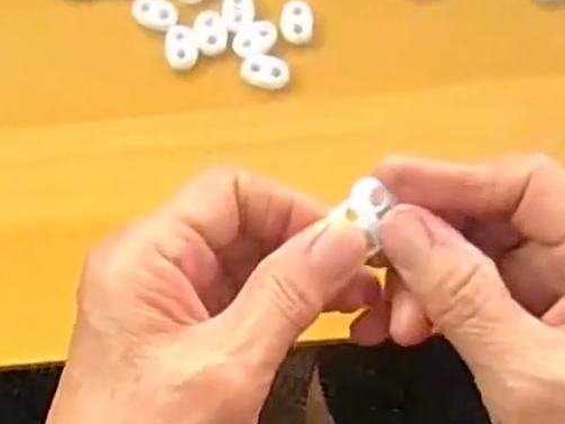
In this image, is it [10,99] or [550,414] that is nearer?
[550,414]

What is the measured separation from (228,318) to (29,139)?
19.3 centimetres

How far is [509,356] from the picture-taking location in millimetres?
224

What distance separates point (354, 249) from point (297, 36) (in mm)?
182

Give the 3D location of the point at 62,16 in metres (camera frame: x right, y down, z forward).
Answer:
(-0.108, -0.095, 0.399)

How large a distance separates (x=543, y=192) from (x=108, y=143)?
22.0 centimetres

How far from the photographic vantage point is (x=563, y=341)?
8.79 inches

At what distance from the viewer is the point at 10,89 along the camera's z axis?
1.257 ft

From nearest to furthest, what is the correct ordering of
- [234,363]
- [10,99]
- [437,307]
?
1. [234,363]
2. [437,307]
3. [10,99]

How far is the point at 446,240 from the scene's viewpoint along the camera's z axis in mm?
241

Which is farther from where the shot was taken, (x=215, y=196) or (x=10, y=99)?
(x=10, y=99)

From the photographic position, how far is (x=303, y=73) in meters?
0.397

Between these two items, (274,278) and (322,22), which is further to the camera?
(322,22)

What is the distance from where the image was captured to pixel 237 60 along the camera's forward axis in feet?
1.297

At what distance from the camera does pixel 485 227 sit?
0.267 m

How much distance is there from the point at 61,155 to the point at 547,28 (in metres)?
0.246

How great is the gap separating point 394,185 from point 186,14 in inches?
7.55

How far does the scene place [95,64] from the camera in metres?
0.394

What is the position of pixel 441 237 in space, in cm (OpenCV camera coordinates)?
(4.7, 0.7, 24.2)

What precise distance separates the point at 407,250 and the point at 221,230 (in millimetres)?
55

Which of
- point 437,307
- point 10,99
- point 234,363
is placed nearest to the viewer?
point 234,363

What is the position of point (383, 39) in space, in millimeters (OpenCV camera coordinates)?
(49, -84, 405)

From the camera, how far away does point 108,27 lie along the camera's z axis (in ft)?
1.311
